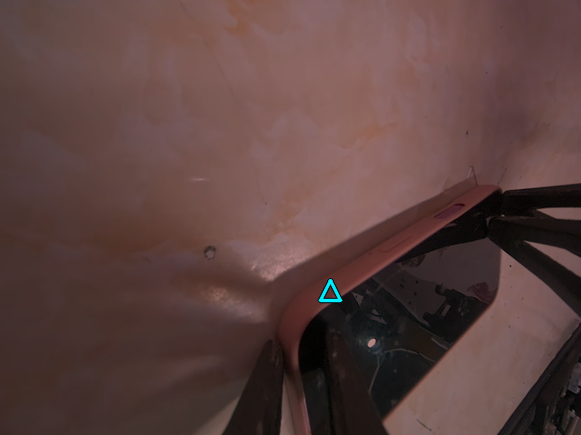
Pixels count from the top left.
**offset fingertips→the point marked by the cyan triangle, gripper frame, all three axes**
1.1 cm to the right, 1.6 cm up, 1.2 cm forward

